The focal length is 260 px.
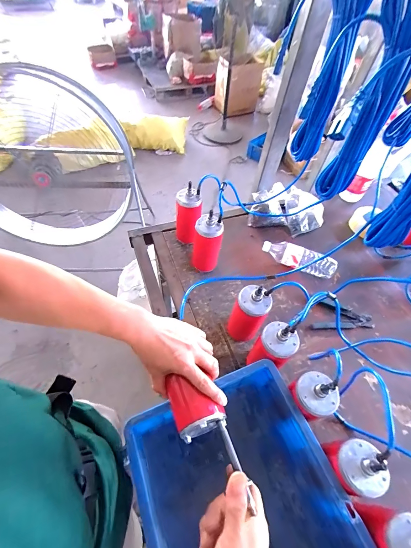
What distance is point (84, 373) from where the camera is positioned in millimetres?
1351

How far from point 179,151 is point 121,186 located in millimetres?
1158

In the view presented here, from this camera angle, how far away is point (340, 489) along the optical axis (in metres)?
0.419

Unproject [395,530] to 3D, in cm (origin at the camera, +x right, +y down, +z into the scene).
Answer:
(26.9, 36.3, 38.1)

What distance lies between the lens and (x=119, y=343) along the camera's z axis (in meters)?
1.390

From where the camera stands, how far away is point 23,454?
0.228m

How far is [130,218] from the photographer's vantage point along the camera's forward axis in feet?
6.148

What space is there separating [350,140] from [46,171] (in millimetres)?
1256

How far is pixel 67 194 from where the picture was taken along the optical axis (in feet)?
4.603

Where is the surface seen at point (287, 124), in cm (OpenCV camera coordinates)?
(22.7, -41.3, 72.7)

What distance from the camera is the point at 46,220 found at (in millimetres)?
1723

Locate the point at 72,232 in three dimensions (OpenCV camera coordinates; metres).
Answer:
(-0.794, -0.251, 1.570)

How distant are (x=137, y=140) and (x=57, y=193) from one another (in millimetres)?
1287

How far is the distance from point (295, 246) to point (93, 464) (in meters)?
0.717

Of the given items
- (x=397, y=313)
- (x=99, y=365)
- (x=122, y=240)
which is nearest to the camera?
(x=397, y=313)

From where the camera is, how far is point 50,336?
1.412 m

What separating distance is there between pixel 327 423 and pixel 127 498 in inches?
17.29

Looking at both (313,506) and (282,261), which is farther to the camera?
(282,261)

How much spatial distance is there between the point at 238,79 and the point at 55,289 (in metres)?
2.578

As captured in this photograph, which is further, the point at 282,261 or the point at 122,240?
the point at 122,240

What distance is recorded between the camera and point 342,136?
330 mm

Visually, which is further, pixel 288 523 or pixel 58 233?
pixel 58 233

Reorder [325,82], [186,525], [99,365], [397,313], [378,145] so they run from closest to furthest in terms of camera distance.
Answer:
[186,525] → [325,82] → [397,313] → [378,145] → [99,365]
